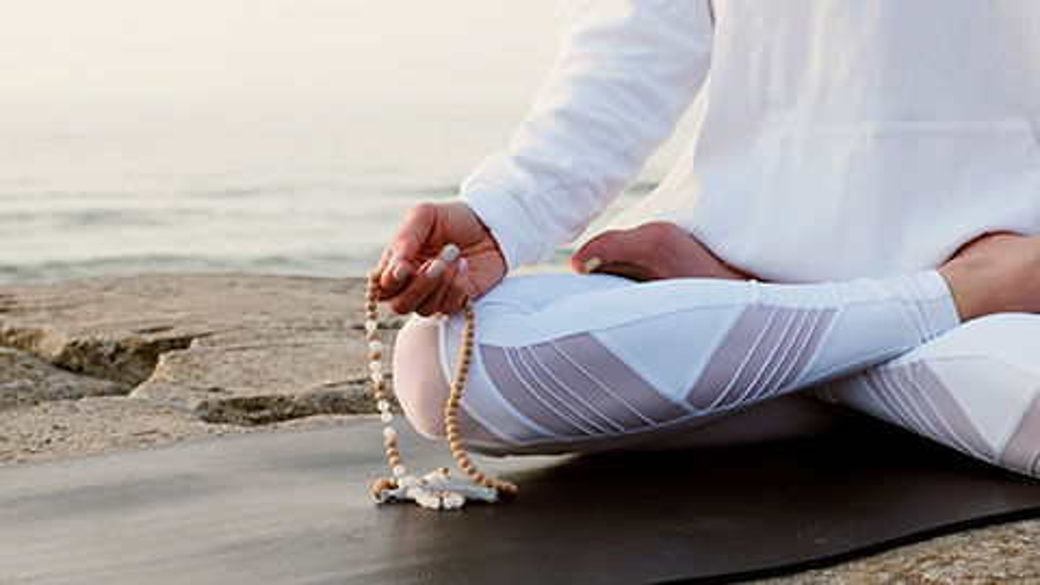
Looking through the camera, the sweatshirt cuff at (505,222) is about 141 cm away.
Looking through the camera, the spot at (934,330) is about 136 cm away.
Looking through the camera, the spot at (544,126) is about 147 cm away.
Looking through the camera, the bead string at (451,419) is about 135 cm away.
Looking through the camera, the spot at (609,321) is about 133 cm away.
Looking through the camera, the spot at (521,198) is about 142 cm away.
